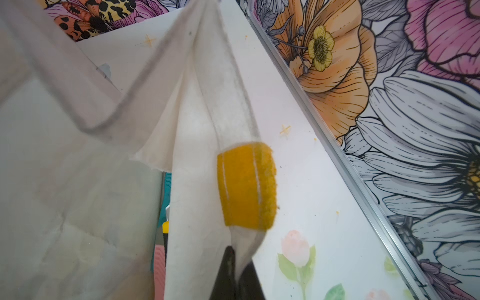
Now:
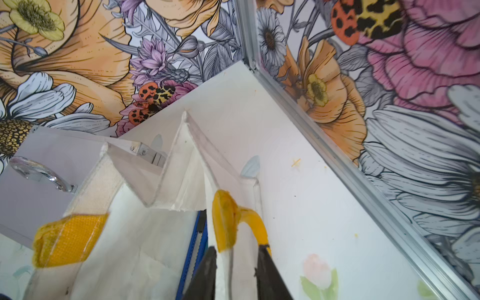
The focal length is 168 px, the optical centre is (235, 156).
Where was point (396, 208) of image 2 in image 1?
[368, 189]
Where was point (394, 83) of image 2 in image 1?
[429, 41]
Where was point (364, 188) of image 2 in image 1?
[344, 168]
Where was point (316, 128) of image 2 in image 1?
[305, 98]
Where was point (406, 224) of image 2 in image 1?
[374, 204]
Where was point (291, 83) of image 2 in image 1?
[288, 39]
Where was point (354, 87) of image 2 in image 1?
[372, 45]
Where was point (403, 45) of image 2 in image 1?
out of view
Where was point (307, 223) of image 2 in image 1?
[290, 197]
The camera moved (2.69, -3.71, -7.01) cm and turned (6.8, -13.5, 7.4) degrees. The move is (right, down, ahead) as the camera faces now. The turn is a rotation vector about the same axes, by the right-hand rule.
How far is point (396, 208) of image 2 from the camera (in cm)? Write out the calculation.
Match in image 1: (368, 189)
Lens distortion: small
Corrected for the turn = (368, 189) rotated by (-6.8, 13.5, -7.4) degrees = (461, 196)
Parallax in x = 461 − 396 = 65 px
Pixels from centre = 461 − 235 = 226 px
Depth = (focal length × move right − pixels from centre × move ahead) / parallax = (168 × 2.69 − 226 × (-7.01)) / 65 = (451.92 − (-1584.26)) / 65 = 2036.18 / 65 = 31.3 cm
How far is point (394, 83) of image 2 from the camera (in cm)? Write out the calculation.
Match in image 1: (429, 41)
Lens distortion: small, but non-square pixels can throw off triangulation
Depth by eye ≈ 20.8 cm
